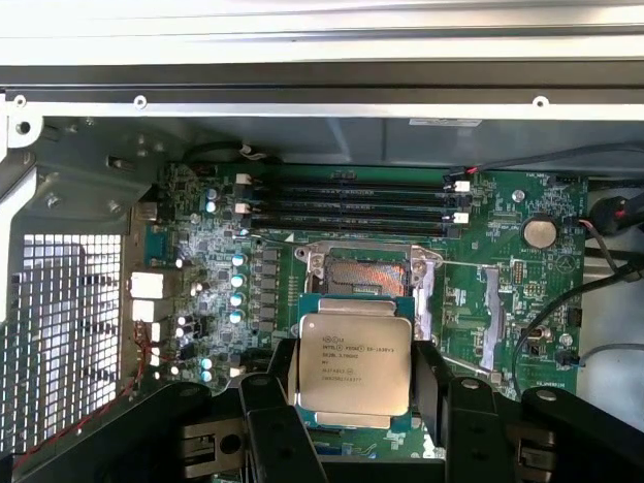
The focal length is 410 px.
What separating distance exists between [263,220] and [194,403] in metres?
0.208

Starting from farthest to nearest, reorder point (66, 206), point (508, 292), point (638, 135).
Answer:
1. point (508, 292)
2. point (66, 206)
3. point (638, 135)

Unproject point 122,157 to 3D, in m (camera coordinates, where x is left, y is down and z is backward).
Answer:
(0.111, -0.047, -0.226)

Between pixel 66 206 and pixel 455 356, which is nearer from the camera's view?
pixel 66 206

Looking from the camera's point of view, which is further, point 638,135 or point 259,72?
point 638,135

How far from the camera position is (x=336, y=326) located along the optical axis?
0.142 meters

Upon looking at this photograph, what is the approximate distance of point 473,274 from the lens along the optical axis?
0.908 feet

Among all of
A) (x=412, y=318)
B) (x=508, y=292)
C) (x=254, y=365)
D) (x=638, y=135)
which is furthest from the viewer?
(x=254, y=365)

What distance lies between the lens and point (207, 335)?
12.00 inches

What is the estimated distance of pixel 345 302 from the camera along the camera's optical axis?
0.489 feet

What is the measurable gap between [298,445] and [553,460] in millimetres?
59

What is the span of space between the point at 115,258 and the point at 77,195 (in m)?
0.073

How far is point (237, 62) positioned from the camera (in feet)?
0.456

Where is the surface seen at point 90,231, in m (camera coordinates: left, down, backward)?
(0.137, -0.006, -0.239)

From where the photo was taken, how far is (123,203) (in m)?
0.248

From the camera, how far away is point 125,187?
0.238 m

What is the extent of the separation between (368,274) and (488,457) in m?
0.209

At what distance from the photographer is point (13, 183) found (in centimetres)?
17.2

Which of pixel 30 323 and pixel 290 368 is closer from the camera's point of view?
pixel 290 368

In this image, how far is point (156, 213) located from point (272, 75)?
0.591ft

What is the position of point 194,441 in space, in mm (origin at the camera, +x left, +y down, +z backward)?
(29, 45, -92)

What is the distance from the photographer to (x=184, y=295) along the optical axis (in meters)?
0.308

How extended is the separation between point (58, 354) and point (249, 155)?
162 mm
